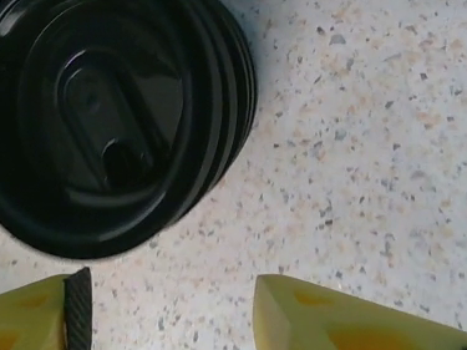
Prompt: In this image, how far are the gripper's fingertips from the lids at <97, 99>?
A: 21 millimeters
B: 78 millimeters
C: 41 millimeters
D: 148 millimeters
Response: B

